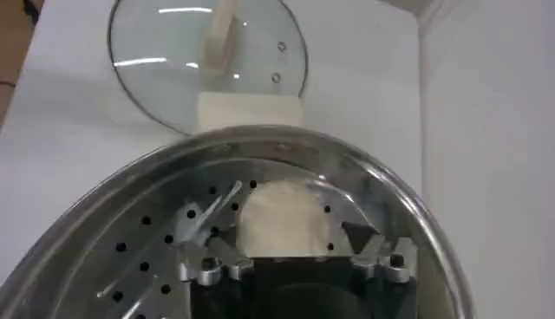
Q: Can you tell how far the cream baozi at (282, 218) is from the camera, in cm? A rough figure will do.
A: approx. 20cm
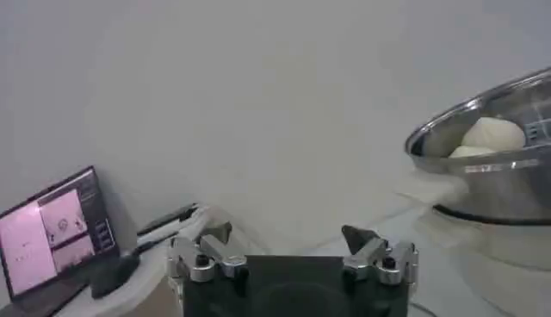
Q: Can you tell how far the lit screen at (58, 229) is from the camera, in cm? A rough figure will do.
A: approx. 78cm
